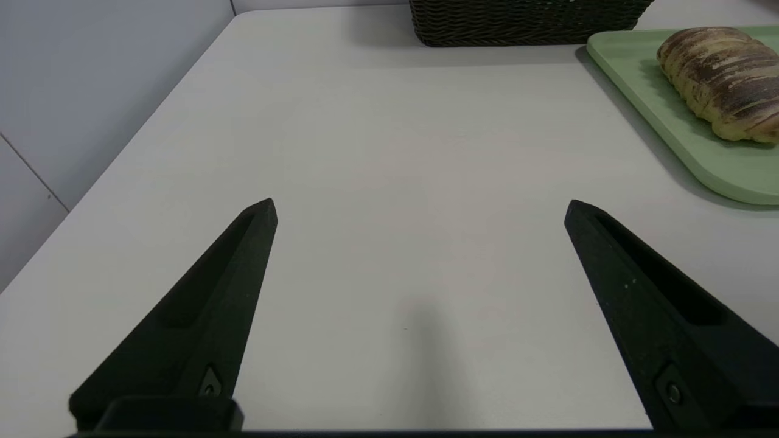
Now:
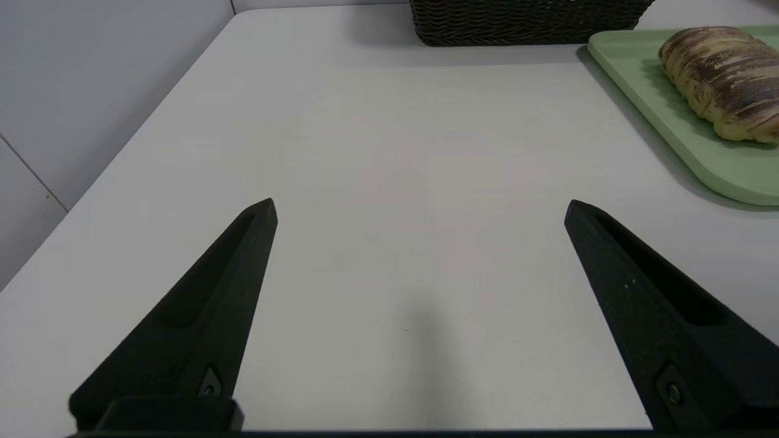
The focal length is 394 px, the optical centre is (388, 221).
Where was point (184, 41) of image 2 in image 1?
[185, 41]
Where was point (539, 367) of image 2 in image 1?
[538, 366]
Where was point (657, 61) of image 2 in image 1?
[656, 61]
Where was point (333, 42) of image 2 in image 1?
[333, 42]
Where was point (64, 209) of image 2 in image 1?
[66, 209]
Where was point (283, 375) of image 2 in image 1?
[284, 374]
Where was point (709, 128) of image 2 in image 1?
[708, 128]
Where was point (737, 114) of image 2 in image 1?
[735, 114]
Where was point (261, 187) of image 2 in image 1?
[261, 187]
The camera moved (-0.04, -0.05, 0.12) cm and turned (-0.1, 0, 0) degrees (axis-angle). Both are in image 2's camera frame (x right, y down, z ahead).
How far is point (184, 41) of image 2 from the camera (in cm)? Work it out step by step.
In image 1: (185, 41)
Lens distortion: small
Without the rotation = (185, 41) rotated by (0.1, 0, 0) degrees = (185, 40)
Disparity in x = 185 - 184 = 1 px, too small to triangulate
Estimated depth ≈ 43.3 cm
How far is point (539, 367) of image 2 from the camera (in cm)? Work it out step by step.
In image 1: (538, 366)
Lens distortion: small
Without the rotation = (538, 366) rotated by (0.1, 0, 0) degrees = (538, 365)
Disparity in y = 365 - 367 = -2 px, too small to triangulate
Estimated depth ≈ 17.6 cm
